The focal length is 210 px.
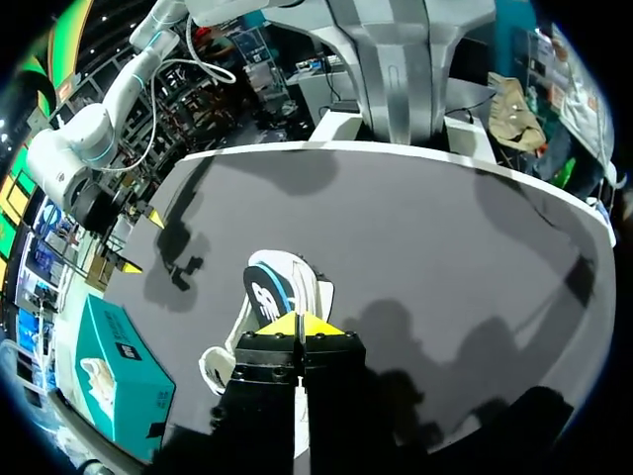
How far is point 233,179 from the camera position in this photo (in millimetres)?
522

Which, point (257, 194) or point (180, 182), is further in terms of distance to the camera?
point (180, 182)

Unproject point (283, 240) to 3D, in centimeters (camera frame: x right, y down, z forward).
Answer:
(-4.6, 0.7, 36.8)

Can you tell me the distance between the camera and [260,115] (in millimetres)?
2211

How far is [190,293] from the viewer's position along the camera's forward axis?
14.84 inches

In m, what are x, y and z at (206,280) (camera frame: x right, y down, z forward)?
(-0.208, 0.088, 0.379)

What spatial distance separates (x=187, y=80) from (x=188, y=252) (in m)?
2.497

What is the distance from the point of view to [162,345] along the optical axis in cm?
33.1

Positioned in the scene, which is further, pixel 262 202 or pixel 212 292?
pixel 262 202

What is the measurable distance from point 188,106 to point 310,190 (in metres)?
2.913

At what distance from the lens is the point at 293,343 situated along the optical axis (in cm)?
8.2

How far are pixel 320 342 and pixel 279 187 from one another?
39.7 centimetres

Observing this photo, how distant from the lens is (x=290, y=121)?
6.538 ft

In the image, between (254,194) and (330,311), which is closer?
(330,311)

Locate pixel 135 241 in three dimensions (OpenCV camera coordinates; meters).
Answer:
(-0.653, 0.019, 0.583)

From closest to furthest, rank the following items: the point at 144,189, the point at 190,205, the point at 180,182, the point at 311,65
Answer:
the point at 190,205 < the point at 180,182 < the point at 311,65 < the point at 144,189

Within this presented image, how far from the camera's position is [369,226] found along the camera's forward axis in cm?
33.1

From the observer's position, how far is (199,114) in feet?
7.454

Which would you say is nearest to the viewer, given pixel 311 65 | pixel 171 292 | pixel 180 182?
pixel 171 292

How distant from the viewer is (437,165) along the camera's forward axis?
0.347 meters

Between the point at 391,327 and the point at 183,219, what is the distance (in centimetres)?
56.3

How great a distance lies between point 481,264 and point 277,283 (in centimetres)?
29.4

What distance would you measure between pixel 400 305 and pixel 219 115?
315.3cm
